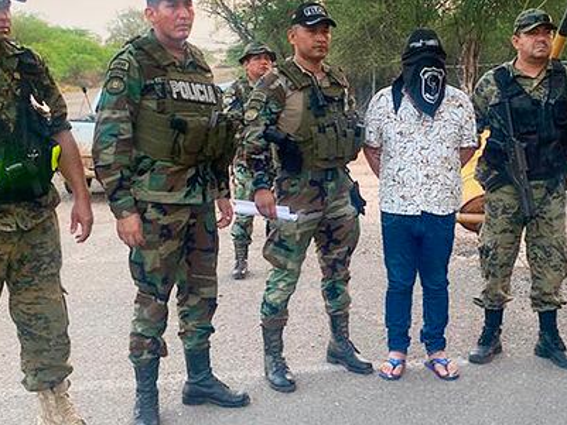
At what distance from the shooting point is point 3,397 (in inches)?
151

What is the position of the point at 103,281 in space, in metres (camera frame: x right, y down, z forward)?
(-1.42, 0.55, 6.13)

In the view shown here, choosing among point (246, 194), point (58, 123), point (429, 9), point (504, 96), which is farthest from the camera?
point (429, 9)

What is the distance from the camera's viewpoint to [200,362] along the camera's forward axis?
3.65m

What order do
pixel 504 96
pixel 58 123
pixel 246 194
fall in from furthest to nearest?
pixel 246 194 → pixel 504 96 → pixel 58 123

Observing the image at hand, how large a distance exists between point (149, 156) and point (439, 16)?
55.1 ft

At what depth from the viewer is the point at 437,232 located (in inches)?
145

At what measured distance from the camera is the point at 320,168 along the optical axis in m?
3.73

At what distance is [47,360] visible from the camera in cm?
332

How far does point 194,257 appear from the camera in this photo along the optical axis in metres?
3.51

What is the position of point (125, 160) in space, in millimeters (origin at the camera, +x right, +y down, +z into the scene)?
(-674, -228, 3267)

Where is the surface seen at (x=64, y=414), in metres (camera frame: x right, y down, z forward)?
(-0.93, 0.86, 3.33)

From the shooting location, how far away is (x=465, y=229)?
7.12 meters

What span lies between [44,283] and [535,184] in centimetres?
245

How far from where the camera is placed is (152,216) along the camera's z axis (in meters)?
3.36

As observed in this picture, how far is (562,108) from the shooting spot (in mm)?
3784

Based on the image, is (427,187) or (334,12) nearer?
(427,187)

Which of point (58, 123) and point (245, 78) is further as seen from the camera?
point (245, 78)

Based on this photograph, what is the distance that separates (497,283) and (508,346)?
45 centimetres

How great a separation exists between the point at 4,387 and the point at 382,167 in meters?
2.21

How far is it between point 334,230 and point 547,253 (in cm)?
119

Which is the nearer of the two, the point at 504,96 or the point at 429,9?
the point at 504,96

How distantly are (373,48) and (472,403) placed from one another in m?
16.1
